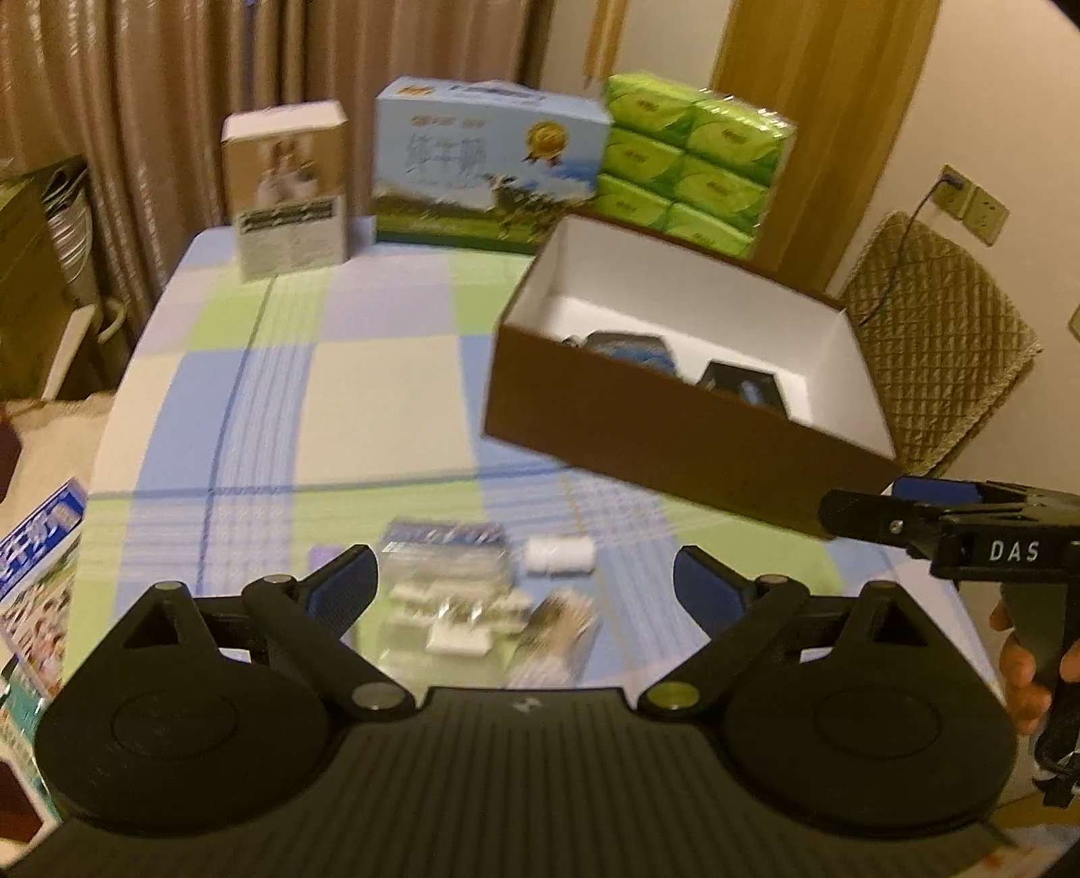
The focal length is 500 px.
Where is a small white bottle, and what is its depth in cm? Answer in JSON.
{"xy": [561, 556], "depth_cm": 33.1}
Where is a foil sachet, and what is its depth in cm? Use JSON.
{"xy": [557, 629], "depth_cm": 27.2}
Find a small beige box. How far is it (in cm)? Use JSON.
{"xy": [291, 190], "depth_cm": 45.3}
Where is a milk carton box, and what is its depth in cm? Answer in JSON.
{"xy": [487, 176], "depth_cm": 54.1}
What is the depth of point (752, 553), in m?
0.380
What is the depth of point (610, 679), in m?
0.295
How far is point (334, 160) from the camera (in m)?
0.453
